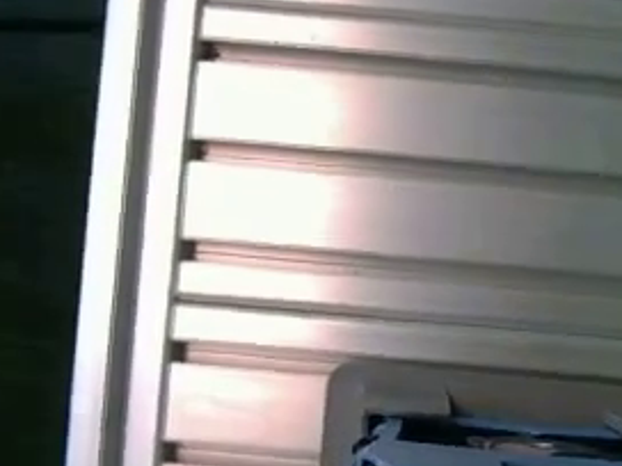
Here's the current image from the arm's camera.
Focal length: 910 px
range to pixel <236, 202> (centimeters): 36.8
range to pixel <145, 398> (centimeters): 36.6
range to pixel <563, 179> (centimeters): 35.0
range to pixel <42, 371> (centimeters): 121.1
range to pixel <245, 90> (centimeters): 37.1
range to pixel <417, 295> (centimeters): 35.4
